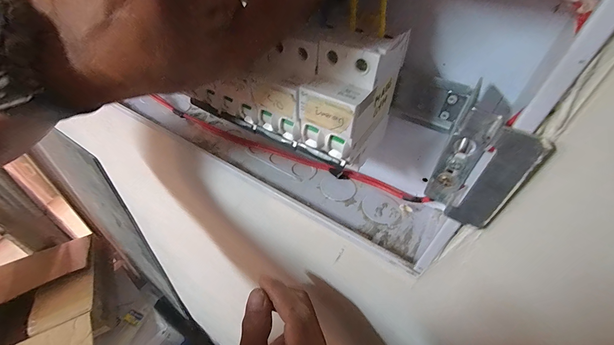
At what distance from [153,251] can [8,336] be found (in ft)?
1.970

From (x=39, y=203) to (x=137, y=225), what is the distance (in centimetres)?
75.3

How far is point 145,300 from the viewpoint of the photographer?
1098 millimetres

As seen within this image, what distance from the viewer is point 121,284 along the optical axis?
3.719 ft

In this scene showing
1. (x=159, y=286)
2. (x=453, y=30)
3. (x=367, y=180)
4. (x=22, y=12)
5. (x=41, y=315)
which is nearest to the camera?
(x=22, y=12)

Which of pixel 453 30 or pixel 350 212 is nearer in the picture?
pixel 453 30

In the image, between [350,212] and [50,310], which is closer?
[350,212]

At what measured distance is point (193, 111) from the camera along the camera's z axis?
330 mm

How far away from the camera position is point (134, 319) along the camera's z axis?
3.442 ft

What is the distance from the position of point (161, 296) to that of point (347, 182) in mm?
1192

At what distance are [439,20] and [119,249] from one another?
135.0 cm

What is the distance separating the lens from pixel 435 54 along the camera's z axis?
0.565 feet

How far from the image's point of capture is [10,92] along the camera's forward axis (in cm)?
13.5

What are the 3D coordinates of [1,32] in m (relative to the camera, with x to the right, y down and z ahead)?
(-0.140, -0.064, 0.121)

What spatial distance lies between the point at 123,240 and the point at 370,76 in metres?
1.301

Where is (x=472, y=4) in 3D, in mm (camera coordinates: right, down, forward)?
(93, -95, 150)

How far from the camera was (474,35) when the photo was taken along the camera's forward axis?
15.7 centimetres

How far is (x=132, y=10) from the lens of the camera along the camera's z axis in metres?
0.097

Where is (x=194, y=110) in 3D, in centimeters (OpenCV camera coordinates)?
(-14.2, -7.8, 33.2)

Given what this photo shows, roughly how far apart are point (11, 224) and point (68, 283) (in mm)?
364

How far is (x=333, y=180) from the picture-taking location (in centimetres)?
25.6

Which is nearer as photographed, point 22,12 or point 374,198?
point 22,12

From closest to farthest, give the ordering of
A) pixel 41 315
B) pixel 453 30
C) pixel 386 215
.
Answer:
pixel 453 30
pixel 386 215
pixel 41 315
